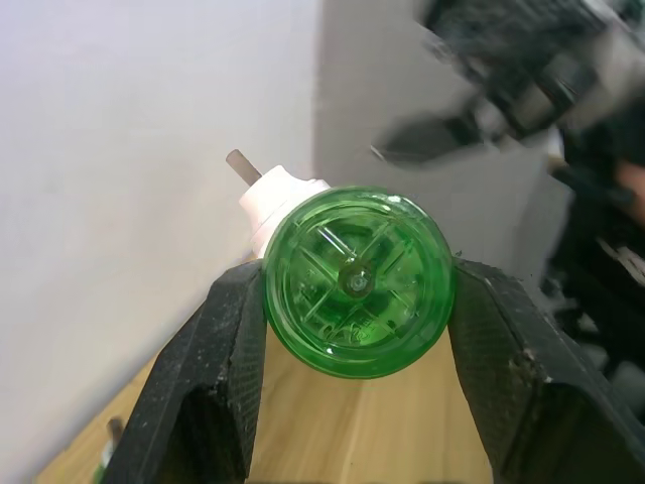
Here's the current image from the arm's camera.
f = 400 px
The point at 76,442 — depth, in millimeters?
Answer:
286 mm
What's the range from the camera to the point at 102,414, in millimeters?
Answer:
307 mm
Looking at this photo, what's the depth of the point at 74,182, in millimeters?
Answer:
296 mm
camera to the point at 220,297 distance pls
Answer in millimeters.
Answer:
79 mm
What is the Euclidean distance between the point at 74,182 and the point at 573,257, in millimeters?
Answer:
862 mm
